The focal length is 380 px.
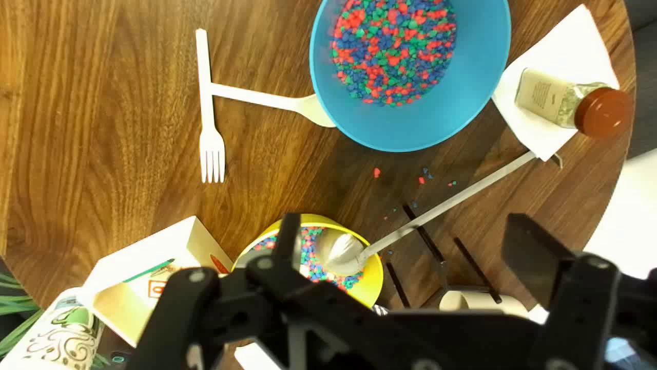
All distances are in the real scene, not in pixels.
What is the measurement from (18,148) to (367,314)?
435 mm

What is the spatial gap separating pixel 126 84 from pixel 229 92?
0.095 m

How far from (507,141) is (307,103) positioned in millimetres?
244

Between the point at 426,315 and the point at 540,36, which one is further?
the point at 540,36

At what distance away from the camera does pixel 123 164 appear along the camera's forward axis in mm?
398

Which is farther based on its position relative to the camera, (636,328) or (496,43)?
(496,43)

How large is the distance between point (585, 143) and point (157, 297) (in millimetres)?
564

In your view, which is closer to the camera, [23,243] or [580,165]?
[23,243]

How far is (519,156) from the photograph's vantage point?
462mm

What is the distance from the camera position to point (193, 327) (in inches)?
3.50

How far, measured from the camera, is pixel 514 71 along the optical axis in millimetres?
405

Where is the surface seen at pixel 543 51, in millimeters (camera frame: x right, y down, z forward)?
(225, -143, 399)

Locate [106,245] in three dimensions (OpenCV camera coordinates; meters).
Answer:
(-0.263, 0.069, 0.442)

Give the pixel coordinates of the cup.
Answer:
(505, 304)

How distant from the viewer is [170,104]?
373mm

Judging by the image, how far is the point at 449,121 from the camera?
1.203 ft

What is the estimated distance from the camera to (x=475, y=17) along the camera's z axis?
0.343 meters

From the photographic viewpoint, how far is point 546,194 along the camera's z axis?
19.57 inches
